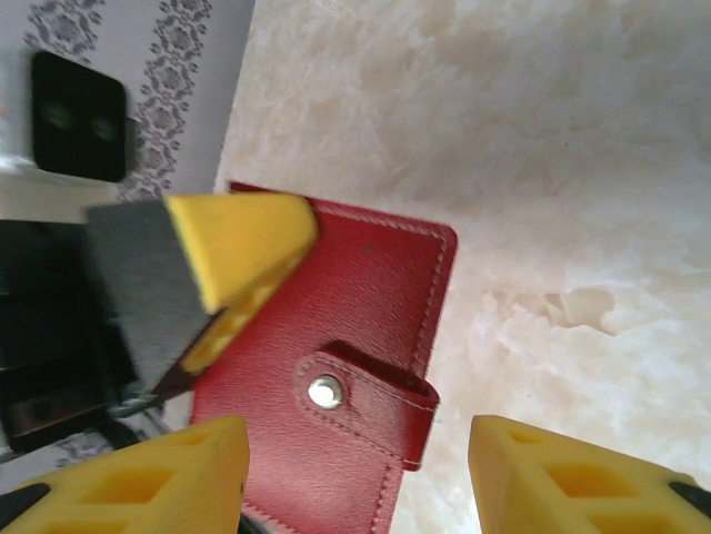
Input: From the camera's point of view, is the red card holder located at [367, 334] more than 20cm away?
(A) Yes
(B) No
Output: B
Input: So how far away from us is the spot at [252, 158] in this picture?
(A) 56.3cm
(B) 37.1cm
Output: A
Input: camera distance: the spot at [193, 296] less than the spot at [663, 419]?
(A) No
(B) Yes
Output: B
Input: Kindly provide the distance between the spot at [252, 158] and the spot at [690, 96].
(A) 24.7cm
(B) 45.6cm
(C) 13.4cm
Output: B
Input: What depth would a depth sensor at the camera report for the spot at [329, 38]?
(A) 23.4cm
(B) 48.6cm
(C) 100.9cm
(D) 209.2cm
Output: B
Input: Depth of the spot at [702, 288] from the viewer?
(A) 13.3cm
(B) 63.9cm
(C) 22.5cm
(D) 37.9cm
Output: C
